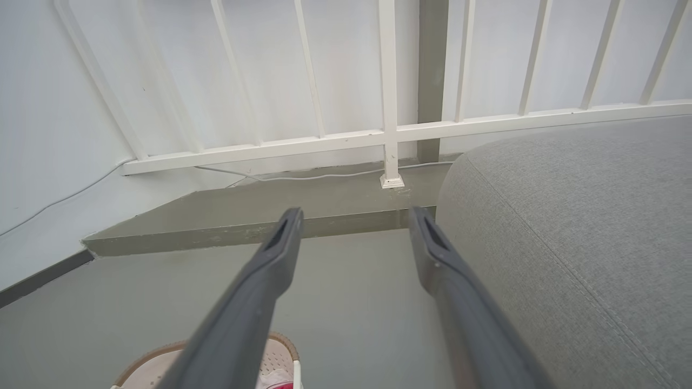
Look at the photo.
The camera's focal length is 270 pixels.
Between the spot at column 59, row 323 and the spot at column 492, row 314, the one lying at greater depth is the spot at column 59, row 323.
Along the camera's viewing axis, the spot at column 442, row 166 is 37.2in out.
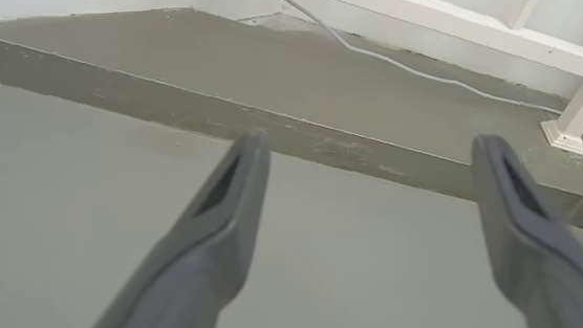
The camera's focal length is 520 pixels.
Between the spot at column 440, row 81 and the spot at column 137, row 75, the one lying at greater depth is the spot at column 440, row 81.
Along the camera's viewing axis, the spot at column 168, row 118 is 31.8in out.
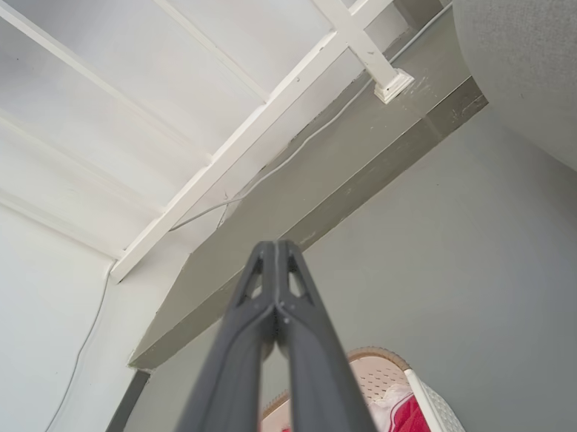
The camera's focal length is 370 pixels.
Between the spot at column 336, row 94 and the spot at column 527, row 263, the one lying at greater depth is the spot at column 336, row 94.
Along the camera's viewing axis, the spot at column 152, row 132 is 38.6in out.
